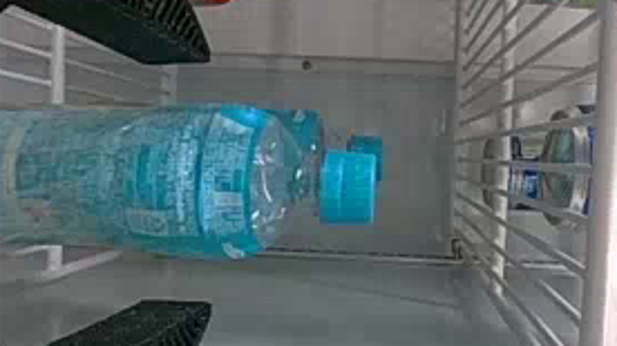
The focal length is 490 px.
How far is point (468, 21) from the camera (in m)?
0.450
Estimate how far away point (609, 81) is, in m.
0.135
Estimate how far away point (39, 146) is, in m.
0.184
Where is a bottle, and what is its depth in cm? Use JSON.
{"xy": [173, 181], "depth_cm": 17.5}
